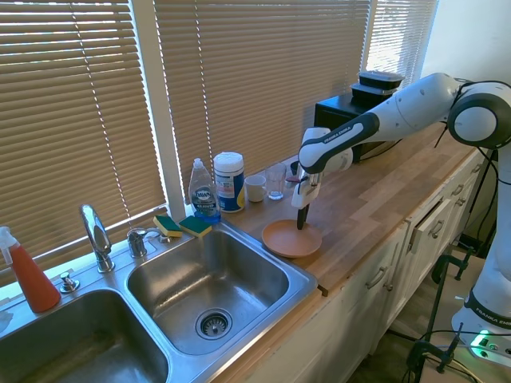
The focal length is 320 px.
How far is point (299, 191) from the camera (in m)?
0.997
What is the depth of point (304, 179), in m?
1.015
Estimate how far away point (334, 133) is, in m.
0.845
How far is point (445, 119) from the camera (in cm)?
72.8
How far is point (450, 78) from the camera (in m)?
0.696
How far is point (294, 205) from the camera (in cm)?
101.0
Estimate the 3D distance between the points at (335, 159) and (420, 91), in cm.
27.8
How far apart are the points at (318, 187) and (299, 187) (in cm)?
18.6
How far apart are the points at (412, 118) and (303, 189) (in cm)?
36.9
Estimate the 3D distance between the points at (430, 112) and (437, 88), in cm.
5.2
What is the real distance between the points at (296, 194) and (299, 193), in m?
0.011
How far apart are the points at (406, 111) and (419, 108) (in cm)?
2.9
